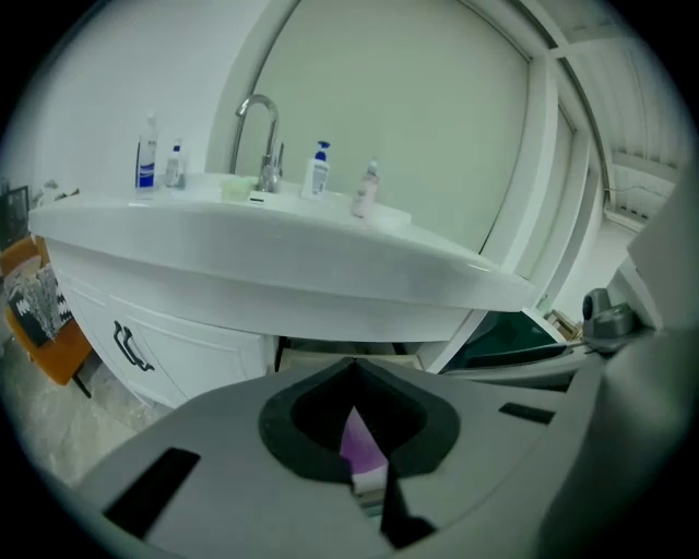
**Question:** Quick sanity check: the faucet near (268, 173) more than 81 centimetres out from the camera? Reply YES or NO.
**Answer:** NO

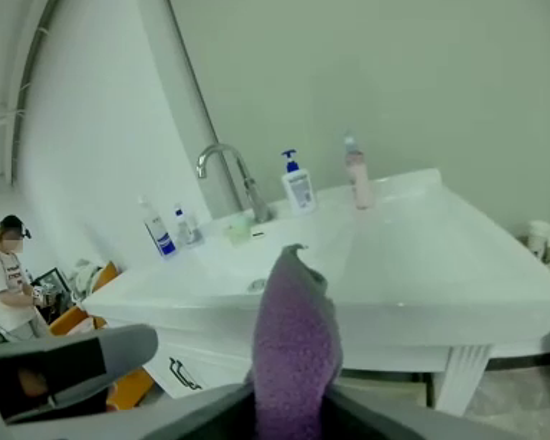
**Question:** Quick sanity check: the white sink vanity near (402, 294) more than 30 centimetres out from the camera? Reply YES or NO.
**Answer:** NO

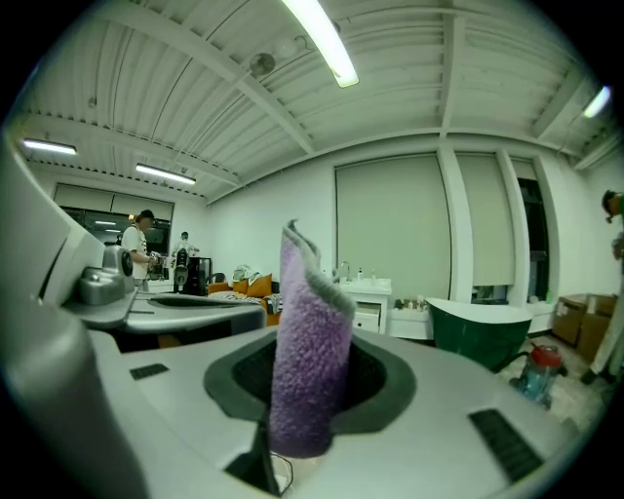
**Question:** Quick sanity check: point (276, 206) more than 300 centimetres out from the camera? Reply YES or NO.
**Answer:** NO

